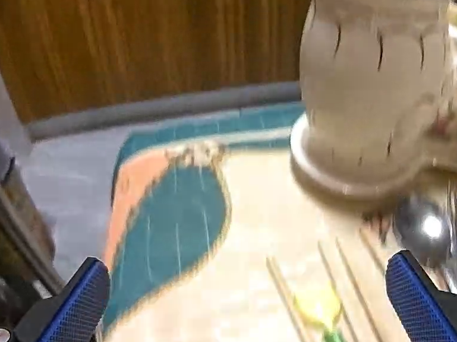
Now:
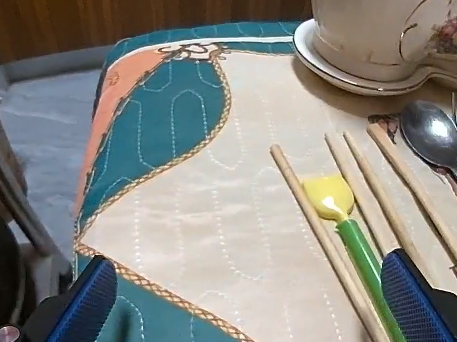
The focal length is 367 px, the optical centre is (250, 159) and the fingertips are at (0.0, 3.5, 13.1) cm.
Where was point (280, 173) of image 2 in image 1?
[274, 285]
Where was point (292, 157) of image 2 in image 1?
[285, 268]
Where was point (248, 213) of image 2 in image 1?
[244, 325]
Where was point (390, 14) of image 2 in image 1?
[377, 123]
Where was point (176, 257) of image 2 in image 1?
out of view
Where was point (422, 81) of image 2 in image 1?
[417, 171]
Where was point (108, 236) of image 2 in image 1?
out of view
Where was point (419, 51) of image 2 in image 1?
[409, 149]
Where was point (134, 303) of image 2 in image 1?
out of view
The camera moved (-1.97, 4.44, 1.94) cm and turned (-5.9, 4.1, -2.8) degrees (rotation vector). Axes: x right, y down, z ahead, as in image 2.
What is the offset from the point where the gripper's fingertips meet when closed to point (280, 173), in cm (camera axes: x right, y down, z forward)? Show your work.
In image 1: (274, 285)
Lens distortion: too large to triangulate
Depth by eye ≈ 19.1 cm
Right of the camera = (x − centre x) × depth / focal length = (280 − 250) × 19.1 / 367 = 1.6 cm
Down from the camera = (y − centre y) × depth / focal length = (173 − 159) × 19.1 / 367 = 0.7 cm
From the fingertips = (right, down, depth) − fingertips = (1.6, 0.7, 19.1) − (0.0, 3.5, 13.1) = (1.6, -2.8, 6.0) cm
Would closing now pinch that exact spot? no
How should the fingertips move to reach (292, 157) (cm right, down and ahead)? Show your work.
In image 1: (285, 268)
Lens distortion: small
Corrected for the turn = (285, 268) rotated by (5.9, -4.1, 2.8) degrees = (254, 229)
Shift in y = 229 − 157 = 72 px
Pixels from centre = 229 − 159 = 70 px
Depth = (focal length × move down − pixels from centre × move ahead) / shift = (367 × 4.44 − 70 × 1.94) / 72 = (1629.48 − 135.8) / 72 = 1493.68 / 72 = 20.7 cm
Right of the camera = (x − centre x) × depth / focal length = (292 − 250) × 20.7 / 367 = 2.4 cm
Down from the camera = (y − centre y) × depth / focal length = (157 − 159) × 20.7 / 367 = -0.1 cm
From the fingertips = (right, down, depth) − fingertips = (2.4, -0.1, 20.7) − (0.0, 3.5, 13.1) = (2.4, -3.6, 7.6) cm
Would closing now pinch that exact spot? no
